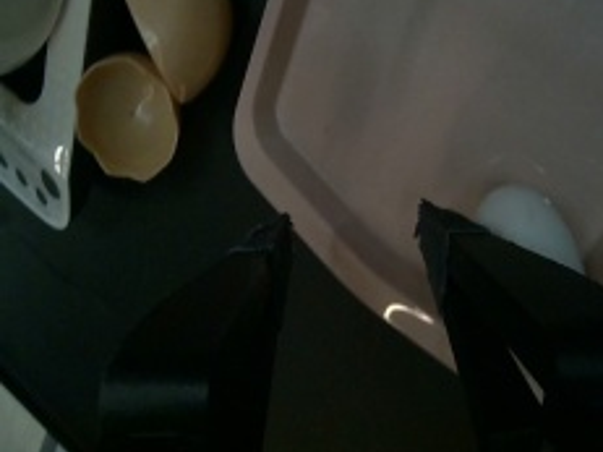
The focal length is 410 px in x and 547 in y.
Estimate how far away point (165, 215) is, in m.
0.21
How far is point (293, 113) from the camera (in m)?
0.17
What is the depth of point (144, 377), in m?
0.07
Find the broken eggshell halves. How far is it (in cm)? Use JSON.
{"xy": [137, 61], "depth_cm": 16.3}
